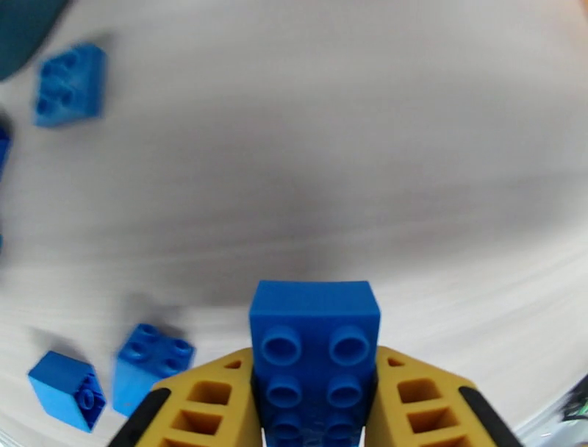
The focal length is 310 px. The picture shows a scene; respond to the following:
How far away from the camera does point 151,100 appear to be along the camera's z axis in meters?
0.110

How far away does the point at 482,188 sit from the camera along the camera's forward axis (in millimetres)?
137

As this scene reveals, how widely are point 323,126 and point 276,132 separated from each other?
0.74 inches

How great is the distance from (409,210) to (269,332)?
0.295ft

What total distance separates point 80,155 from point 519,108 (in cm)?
22.8

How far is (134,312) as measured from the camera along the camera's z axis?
0.396 ft

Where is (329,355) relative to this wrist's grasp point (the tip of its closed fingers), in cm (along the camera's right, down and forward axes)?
(0.4, -1.5, -2.1)

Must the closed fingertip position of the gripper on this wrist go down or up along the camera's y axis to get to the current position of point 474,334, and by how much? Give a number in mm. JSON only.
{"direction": "down", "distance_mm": 20}

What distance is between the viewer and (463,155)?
13.2 cm

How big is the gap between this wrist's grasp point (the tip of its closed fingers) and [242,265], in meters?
0.053

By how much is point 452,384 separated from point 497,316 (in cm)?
12.2

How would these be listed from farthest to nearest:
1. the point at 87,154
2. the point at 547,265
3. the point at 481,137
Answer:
the point at 547,265 > the point at 481,137 > the point at 87,154

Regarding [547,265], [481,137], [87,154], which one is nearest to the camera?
[87,154]

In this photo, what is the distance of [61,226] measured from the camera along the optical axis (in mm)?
110

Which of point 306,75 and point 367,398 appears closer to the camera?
point 367,398

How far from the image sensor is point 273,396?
69 mm

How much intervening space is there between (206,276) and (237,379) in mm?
62

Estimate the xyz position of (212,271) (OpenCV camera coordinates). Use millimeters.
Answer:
(-37, 22, 123)

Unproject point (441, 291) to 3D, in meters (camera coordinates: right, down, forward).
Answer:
(0.070, 0.037, 0.141)

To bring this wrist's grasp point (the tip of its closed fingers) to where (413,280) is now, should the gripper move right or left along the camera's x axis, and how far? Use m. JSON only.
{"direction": "right", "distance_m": 0.050}

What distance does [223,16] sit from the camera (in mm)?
108

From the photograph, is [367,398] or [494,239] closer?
[367,398]

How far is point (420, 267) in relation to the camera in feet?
0.449

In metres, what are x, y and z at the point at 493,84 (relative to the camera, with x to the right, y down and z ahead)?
(0.103, -0.072, 0.130)

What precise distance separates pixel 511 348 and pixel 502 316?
0.118ft

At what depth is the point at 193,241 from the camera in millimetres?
121

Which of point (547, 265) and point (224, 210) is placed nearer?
point (224, 210)
